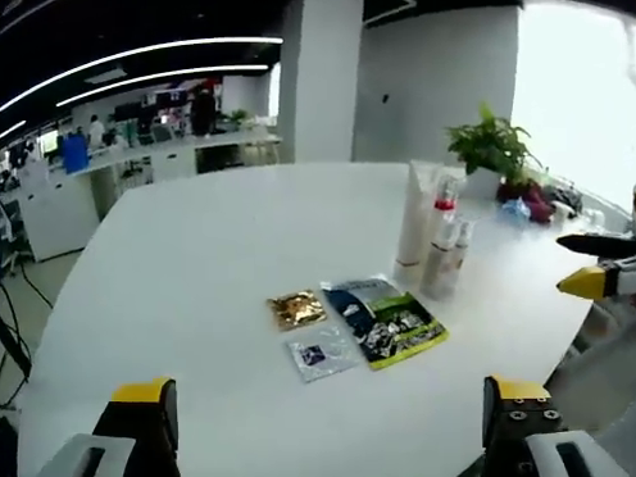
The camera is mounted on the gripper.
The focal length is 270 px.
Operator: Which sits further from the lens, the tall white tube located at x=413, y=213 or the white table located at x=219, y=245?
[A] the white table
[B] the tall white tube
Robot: A
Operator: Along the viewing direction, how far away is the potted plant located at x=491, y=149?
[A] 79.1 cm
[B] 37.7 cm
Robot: A
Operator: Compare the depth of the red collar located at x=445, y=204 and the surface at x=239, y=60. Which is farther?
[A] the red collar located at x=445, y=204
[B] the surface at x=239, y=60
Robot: B
